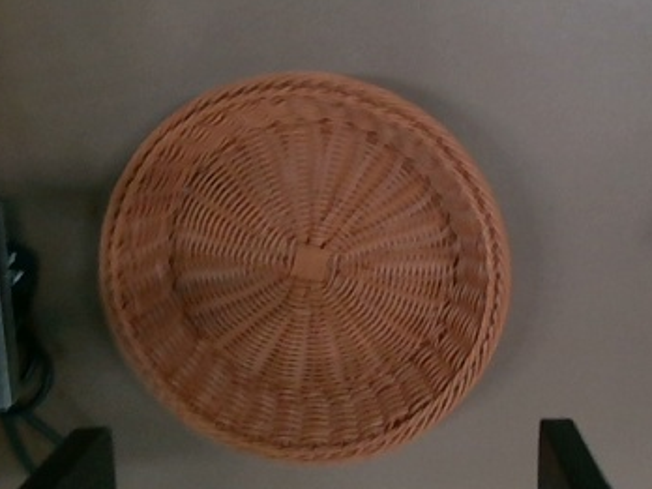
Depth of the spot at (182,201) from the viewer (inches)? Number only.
22.4

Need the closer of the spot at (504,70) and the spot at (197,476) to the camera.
spot at (504,70)

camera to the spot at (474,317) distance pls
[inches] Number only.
21.1

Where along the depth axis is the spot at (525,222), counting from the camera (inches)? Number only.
21.8

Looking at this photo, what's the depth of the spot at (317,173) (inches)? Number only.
21.5

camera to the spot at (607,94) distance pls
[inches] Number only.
20.4

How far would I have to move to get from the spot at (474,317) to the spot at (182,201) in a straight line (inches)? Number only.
9.3

